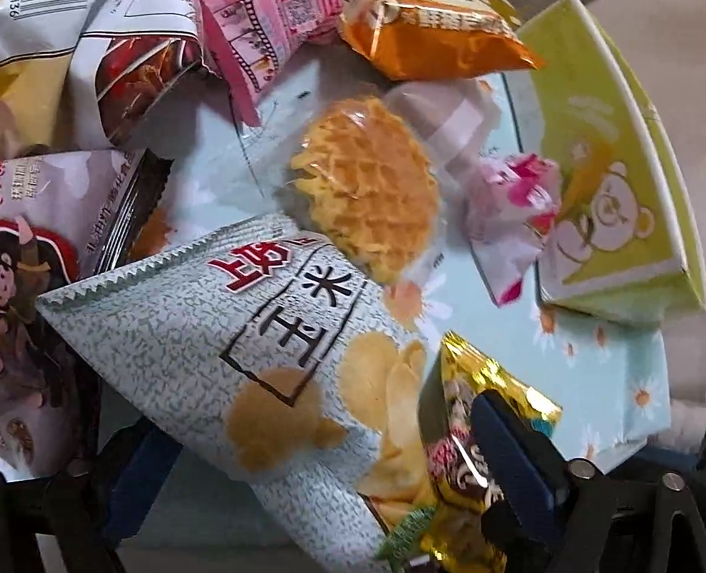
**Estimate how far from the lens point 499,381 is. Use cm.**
18.7 cm

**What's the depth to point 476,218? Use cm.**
21.4 cm

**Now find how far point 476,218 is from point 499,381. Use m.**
0.097 m

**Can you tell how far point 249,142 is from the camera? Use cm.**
16.3 cm

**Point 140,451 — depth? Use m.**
0.070 m

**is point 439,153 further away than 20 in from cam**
No

